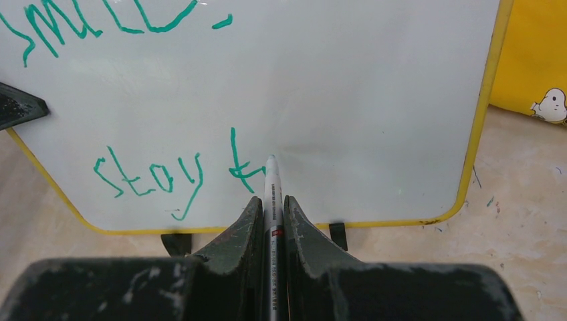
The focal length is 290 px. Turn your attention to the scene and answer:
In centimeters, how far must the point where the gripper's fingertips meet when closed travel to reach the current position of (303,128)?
7.1

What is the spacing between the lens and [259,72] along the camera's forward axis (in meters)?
0.18

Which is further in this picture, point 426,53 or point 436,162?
point 436,162

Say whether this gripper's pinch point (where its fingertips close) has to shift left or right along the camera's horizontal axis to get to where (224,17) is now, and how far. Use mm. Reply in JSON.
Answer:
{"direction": "left", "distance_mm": 30}

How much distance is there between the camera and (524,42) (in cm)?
25.1

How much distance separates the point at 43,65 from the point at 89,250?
218mm

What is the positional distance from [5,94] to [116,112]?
0.08 metres

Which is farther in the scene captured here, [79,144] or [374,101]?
[79,144]

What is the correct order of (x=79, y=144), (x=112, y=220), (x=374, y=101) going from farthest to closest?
(x=112, y=220) → (x=79, y=144) → (x=374, y=101)

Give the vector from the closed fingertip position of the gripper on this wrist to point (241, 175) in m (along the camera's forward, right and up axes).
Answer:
(0.083, -0.031, 0.010)

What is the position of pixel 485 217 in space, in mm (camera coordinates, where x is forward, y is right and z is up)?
(252, 177, -49)

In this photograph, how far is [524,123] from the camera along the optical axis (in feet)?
0.88

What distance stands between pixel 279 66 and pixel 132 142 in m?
0.13

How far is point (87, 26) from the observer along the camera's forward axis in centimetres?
17.5

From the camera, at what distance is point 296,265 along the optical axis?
0.229ft

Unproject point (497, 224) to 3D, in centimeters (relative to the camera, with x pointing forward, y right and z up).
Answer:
(24.8, 18.5, -5.4)

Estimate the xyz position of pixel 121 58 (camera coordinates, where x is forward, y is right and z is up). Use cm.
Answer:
(18.5, -10.5, 6.7)

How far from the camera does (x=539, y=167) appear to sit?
0.26 meters

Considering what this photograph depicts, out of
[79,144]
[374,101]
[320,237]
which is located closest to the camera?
[320,237]

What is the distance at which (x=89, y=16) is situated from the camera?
172mm

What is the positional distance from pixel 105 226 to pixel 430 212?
0.30 meters

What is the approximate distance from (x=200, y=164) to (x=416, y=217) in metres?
0.18

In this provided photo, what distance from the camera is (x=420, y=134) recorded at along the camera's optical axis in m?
0.20

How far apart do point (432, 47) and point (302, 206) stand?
148 millimetres

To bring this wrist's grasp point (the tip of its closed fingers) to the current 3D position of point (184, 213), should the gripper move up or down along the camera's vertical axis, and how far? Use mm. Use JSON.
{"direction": "down", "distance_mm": 27}

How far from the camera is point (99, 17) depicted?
17.2 centimetres

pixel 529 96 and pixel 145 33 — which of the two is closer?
pixel 145 33
